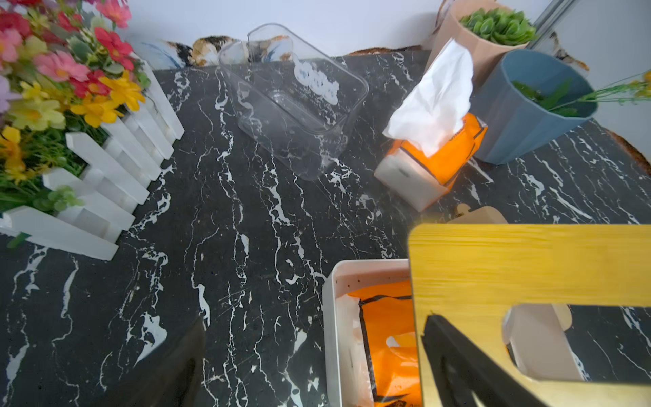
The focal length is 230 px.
> distance camera the point at x=265, y=321
Use inches.
10.4
> Estimate depth: the point at x=73, y=380. Use inches.
8.9
> what is distance of the point at x=127, y=361 to the camera
Use inches.
9.3
> depth of the point at x=68, y=327
Use inches.
9.5
> What's the camera depth reading for the point at x=582, y=211, in inches?
15.1
> Please give distance of the point at x=127, y=361 from the point at x=582, y=211. Use inches.
26.6
> The point at x=192, y=96 is how far from the camera, in inches?
15.7
> From this vantage point, how far off is the point at x=156, y=15, in inches?
14.9
